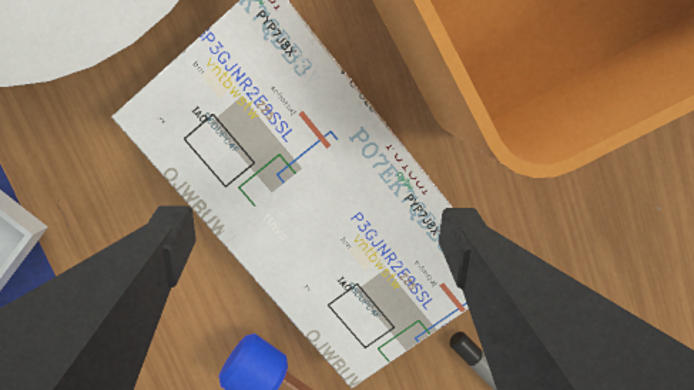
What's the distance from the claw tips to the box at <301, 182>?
68 mm.
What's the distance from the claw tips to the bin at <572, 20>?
142 mm.
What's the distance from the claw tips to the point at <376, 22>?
109 mm.
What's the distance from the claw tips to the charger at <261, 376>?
116 mm.
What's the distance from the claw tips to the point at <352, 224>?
70 mm.
